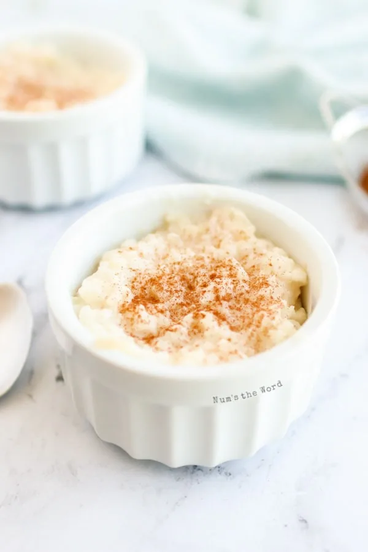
The camera sees the white ramekin near x=191, y=392 at a depth of 30.6 cm.
Measured in 3D, the distance from the ramekin rim near x=214, y=369 to the white ramekin near x=191, y=392 is 1.0 cm.
The estimated distance from the spot at x=208, y=281 to the spot at x=154, y=297 is 1.9 cm.
Taking depth into account, the spot at x=295, y=273 and the spot at x=245, y=474 are 6.8 cm apart.
The distance between the lens and the ramekin rim near x=214, y=369 is 30.6 cm.
